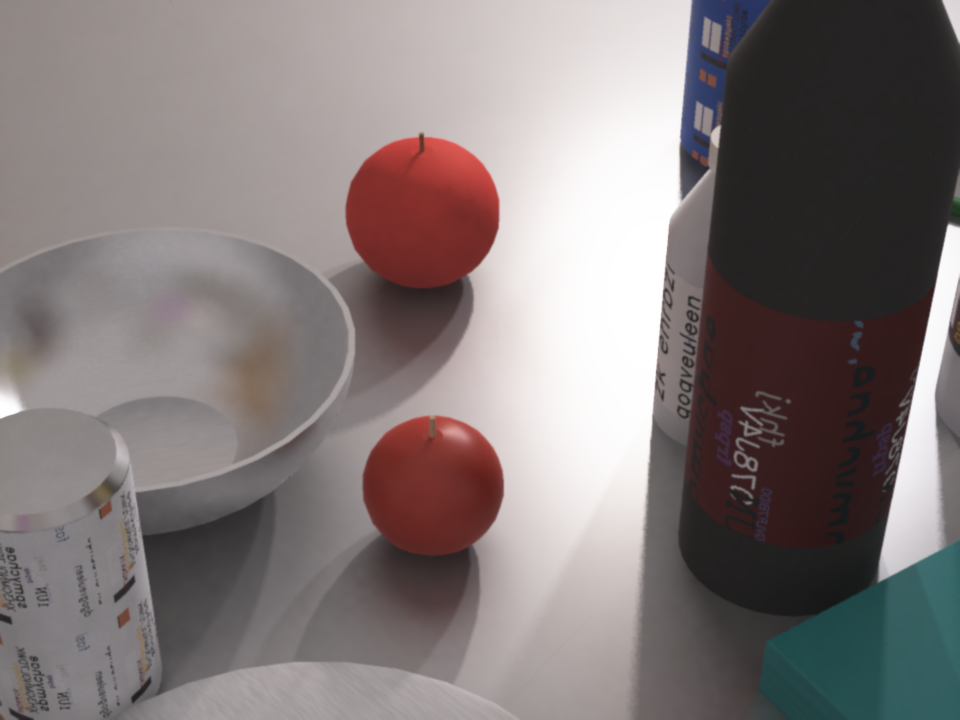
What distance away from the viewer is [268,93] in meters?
1.087

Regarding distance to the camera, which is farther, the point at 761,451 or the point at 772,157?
the point at 761,451

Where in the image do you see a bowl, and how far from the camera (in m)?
(181, 359), 0.862 m

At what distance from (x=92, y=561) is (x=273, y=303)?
24.5 cm

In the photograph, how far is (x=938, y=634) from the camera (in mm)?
696

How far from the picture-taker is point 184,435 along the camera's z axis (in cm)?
82.7

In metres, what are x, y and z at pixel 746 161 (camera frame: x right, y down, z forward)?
(0.095, -0.071, 0.631)

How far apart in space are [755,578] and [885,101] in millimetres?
226

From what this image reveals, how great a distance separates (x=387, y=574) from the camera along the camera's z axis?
0.762 metres

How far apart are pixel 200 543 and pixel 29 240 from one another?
264 millimetres

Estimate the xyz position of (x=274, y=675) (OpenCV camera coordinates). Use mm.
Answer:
(-81, 124, 697)

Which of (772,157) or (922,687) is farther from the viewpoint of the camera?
(922,687)

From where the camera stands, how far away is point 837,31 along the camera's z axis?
59.7 centimetres

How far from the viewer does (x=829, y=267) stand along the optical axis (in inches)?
24.96

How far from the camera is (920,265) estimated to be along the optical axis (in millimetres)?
645

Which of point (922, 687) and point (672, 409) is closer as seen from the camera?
point (922, 687)

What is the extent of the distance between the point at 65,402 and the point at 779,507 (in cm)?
34.5

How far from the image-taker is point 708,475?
0.724 m
